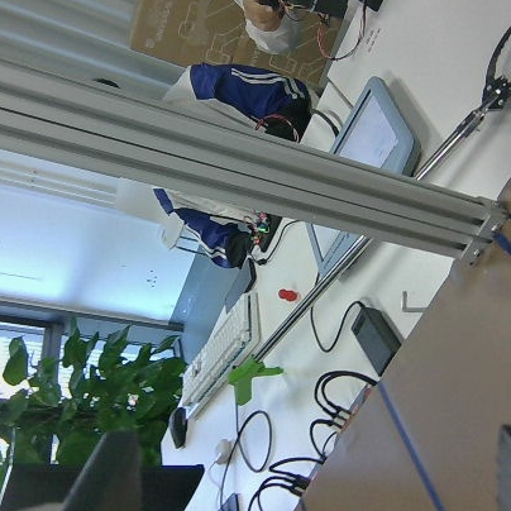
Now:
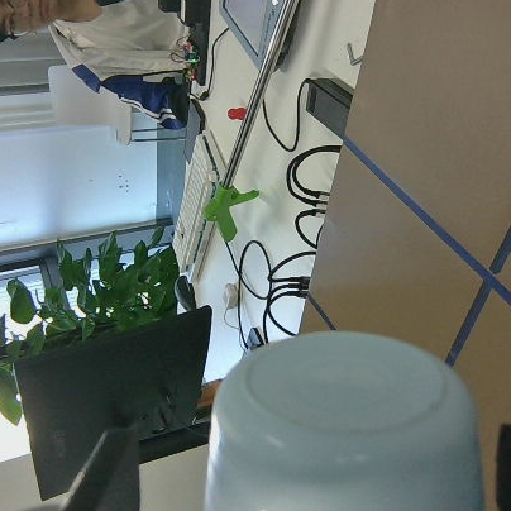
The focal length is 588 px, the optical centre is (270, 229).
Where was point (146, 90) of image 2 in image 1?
[209, 226]
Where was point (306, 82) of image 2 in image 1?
[358, 304]
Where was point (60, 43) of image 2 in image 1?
hidden
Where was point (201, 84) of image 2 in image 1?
[263, 250]
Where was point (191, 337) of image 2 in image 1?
[176, 490]
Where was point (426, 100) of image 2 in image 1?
[459, 393]
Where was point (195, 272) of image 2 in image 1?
[196, 411]
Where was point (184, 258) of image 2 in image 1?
[190, 394]
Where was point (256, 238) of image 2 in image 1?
[266, 410]
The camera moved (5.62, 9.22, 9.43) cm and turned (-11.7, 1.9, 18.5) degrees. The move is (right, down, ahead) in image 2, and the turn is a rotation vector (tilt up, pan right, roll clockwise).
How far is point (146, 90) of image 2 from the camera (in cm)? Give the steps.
Same point in image 1: (209, 226)
Lens distortion: small
With the camera's turn undone = (209, 226) rotated by (11.7, -1.9, -18.5) degrees = (171, 129)
Shift in y = 129 - 90 = 39 px
Pixels from centre = 129 - 229 = -100 px
Depth = (focal length · move down - pixels from centre · move ahead) / shift = (588 · 9.22 - (-100) · 9.43) / 39 = (5421.36 - (-943)) / 39 = 6364.36 / 39 = 163.2 cm
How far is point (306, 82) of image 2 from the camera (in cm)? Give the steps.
Same point in image 1: (358, 304)
Lens distortion: small
With the camera's turn undone = (358, 304) rotated by (11.7, -1.9, -18.5) degrees = (338, 157)
Shift in y = 157 - 82 = 75 px
Pixels from centre = 157 - 229 = -72 px
Depth = (focal length · move down - pixels from centre · move ahead) / shift = (588 · 9.22 - (-72) · 9.43) / 75 = (5421.36 - (-678.96)) / 75 = 6100.32 / 75 = 81.3 cm
